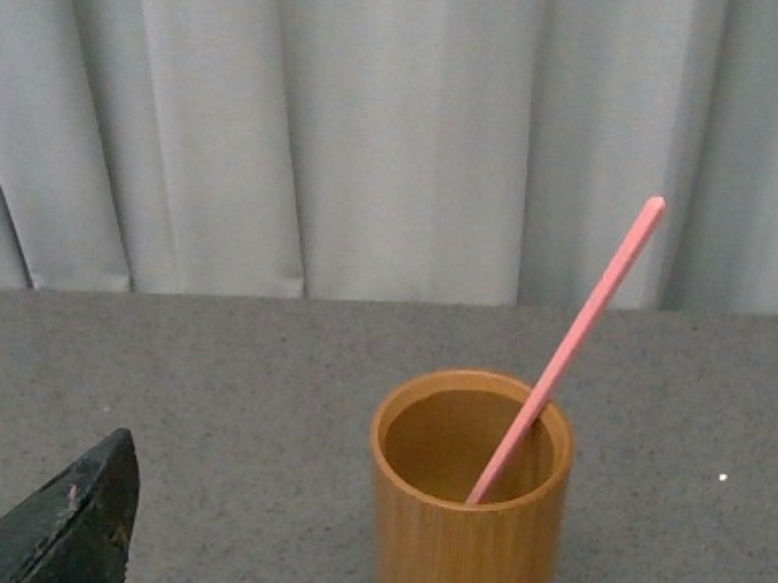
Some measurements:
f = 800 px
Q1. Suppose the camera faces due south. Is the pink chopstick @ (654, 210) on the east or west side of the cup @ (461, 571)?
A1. west

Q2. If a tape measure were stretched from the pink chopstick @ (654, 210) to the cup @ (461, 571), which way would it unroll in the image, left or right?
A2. left

